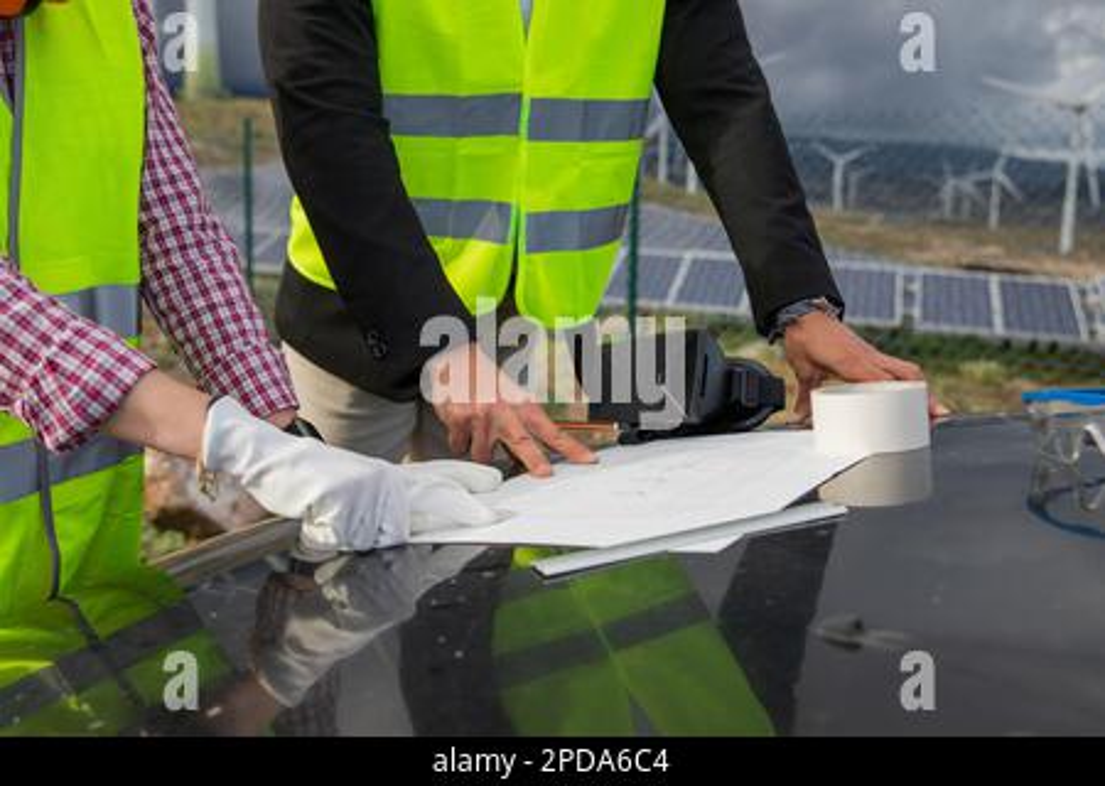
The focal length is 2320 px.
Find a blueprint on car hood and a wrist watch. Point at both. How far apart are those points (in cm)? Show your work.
Blueprint on car hood: at (654, 492), depth ≈ 183.3 cm
Wrist watch: at (801, 313), depth ≈ 231.5 cm
Offset across the image ≈ 23.1 cm
Depth offset = 231.5 - 183.3 = 48.2 cm
Distance = √(offset across the image² + depth offset²) = √(23.1² + 48.2²) = 53.4 cm
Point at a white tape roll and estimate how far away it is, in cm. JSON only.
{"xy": [870, 418], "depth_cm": 197.3}
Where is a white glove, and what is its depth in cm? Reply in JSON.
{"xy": [342, 485], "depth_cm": 163.4}
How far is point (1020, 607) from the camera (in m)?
1.480
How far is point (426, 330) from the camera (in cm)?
210.1
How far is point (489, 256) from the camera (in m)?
2.413
